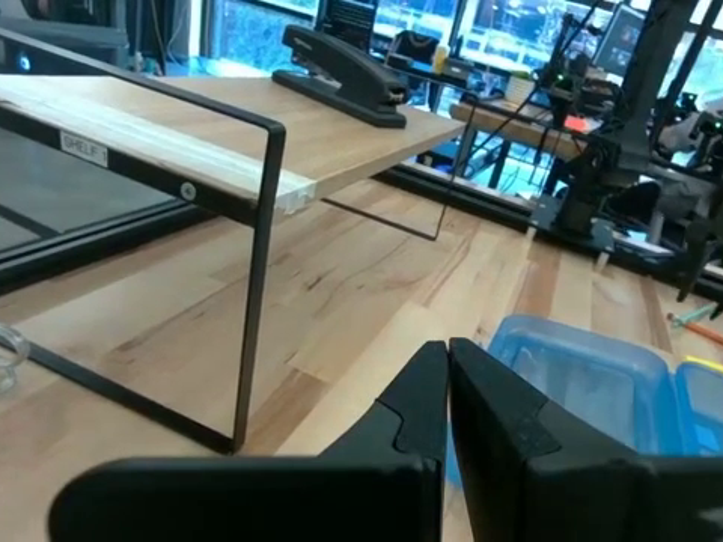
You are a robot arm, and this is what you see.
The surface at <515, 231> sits 707 millimeters from the camera.
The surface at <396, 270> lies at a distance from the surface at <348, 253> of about 54 millimeters.
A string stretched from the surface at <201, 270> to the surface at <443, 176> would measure 493 millimeters.
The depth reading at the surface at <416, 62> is 3776 millimeters.
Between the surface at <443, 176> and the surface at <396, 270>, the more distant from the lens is the surface at <443, 176>.
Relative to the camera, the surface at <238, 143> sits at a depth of 272 millimeters.
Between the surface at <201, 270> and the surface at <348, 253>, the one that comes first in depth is the surface at <201, 270>.
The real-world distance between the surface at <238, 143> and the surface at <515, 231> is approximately 526 millimeters.
